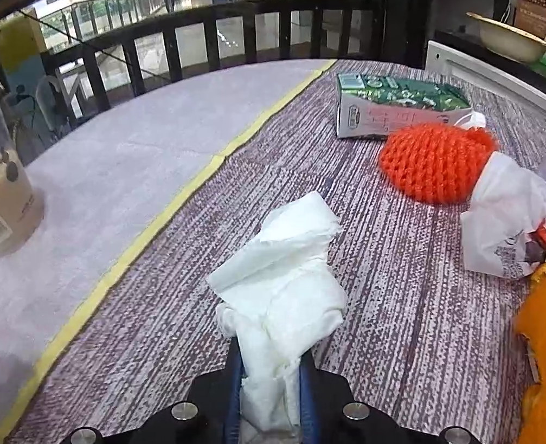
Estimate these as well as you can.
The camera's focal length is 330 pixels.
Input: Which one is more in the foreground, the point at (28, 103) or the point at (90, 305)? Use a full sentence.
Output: Checking the point at (28, 103) against the point at (90, 305), the one with less depth is the point at (90, 305).
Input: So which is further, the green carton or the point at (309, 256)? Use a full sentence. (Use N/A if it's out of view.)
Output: Of the green carton and the point at (309, 256), the more remote from the camera is the green carton.
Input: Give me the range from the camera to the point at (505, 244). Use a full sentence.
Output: In this image, the depth of the point at (505, 244) is roughly 154 millimetres.
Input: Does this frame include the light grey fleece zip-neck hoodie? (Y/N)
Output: N.
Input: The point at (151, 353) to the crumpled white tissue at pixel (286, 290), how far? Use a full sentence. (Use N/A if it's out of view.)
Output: The crumpled white tissue at pixel (286, 290) lies at a distance from the point at (151, 353) of about 76 millimetres.
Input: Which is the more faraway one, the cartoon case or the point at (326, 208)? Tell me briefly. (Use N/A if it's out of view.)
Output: N/A
